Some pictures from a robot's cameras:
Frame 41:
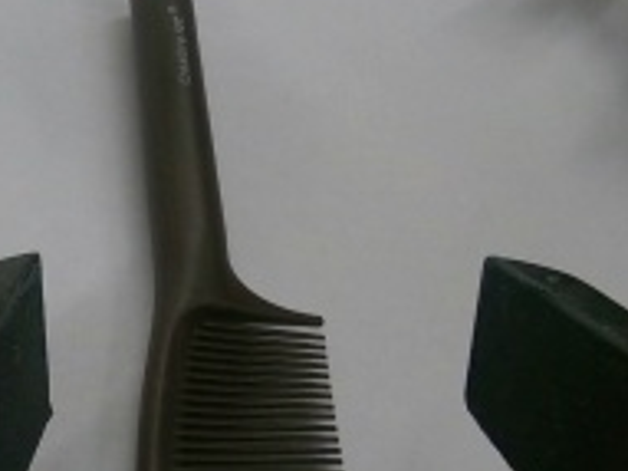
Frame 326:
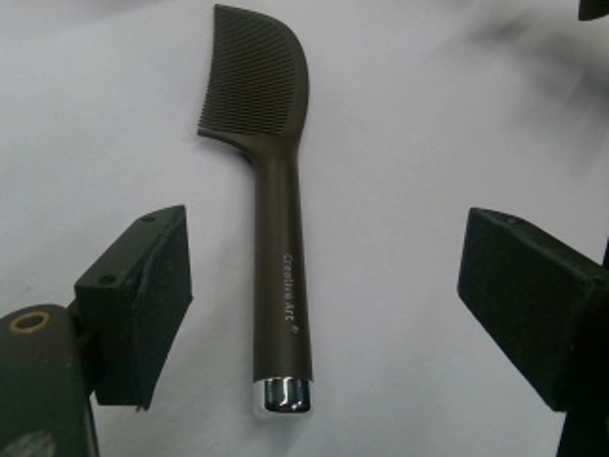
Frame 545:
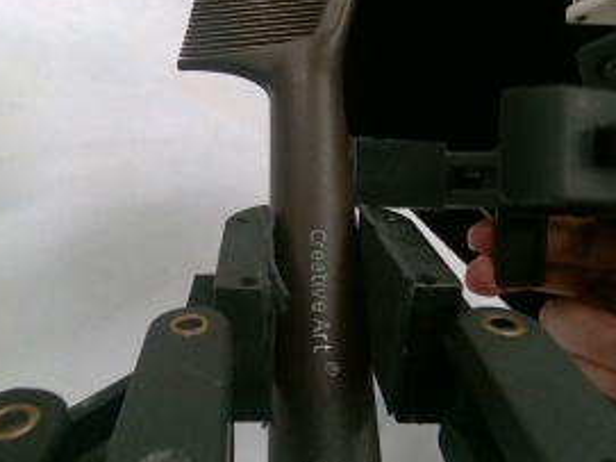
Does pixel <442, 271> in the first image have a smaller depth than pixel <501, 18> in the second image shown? yes
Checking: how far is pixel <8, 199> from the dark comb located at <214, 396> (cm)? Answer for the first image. 7.0 centimetres
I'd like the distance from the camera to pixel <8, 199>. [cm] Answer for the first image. 16.7 centimetres
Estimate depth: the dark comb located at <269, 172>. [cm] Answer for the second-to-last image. 17.4 centimetres
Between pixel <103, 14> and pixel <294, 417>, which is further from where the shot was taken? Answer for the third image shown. pixel <103, 14>
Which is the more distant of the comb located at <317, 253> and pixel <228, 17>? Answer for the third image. pixel <228, 17>
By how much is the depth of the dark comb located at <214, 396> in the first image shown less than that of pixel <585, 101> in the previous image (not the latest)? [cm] 18.2 centimetres
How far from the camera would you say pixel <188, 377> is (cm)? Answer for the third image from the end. 15.6 centimetres
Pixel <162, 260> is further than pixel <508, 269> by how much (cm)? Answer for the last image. 2.9 centimetres
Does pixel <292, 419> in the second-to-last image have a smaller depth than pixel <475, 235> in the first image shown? yes
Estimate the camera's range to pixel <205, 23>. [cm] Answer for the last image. 13.5 centimetres
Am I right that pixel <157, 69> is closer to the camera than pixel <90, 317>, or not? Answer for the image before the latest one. no
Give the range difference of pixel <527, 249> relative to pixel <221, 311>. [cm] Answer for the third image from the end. 8.9 centimetres
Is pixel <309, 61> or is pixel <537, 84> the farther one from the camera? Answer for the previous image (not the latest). pixel <537, 84>
